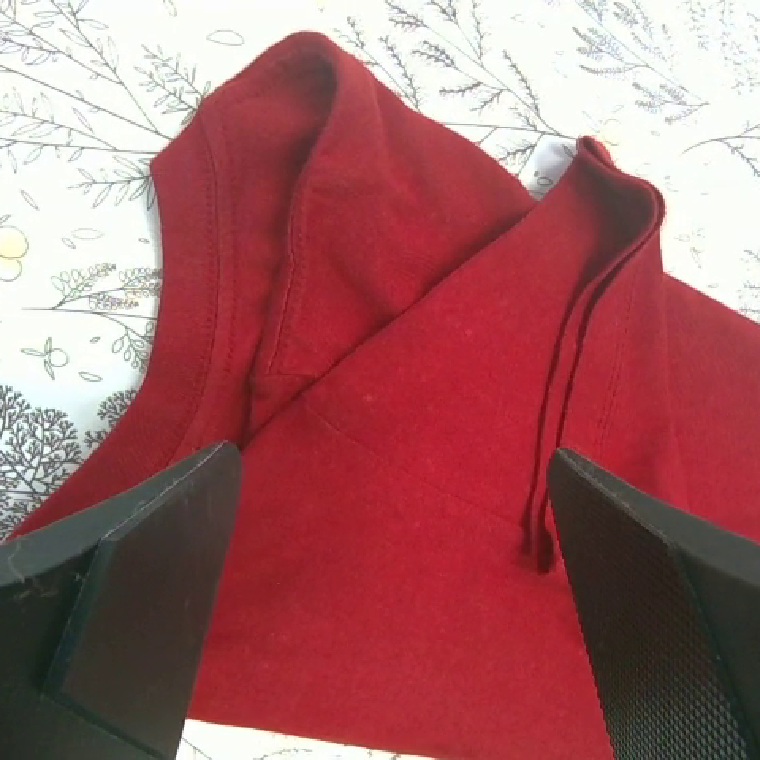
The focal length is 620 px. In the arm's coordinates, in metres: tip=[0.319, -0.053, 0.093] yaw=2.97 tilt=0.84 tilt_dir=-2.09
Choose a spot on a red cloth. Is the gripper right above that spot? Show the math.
Red cloth: pixel (395, 325)
Where the gripper would land: (323, 422)
Offset right in the image ≈ 0.024 m
Offset up in the image ≈ 0.032 m
Image right, in the arm's axes = (cos(yaw), sin(yaw)) = (cos(2.97), sin(2.97)) = (-0.985, 0.171)
Image up, in the arm's axes = (-sin(yaw), cos(yaw)) = (-0.171, -0.985)
Move = offset right × image right + offset up × image up = 0.024 × (-0.985, 0.171) + 0.032 × (-0.171, -0.985) = (-0.029, -0.027) m
Target = tip + move = (0.319, -0.053) + (-0.029, -0.027) = (0.290, -0.080) m
Distance to move = √((-0.029)² + (-0.027)²) = 0.040 m
Lined up (within 0.02 m)? 0.040 ≥ 0.02, so no
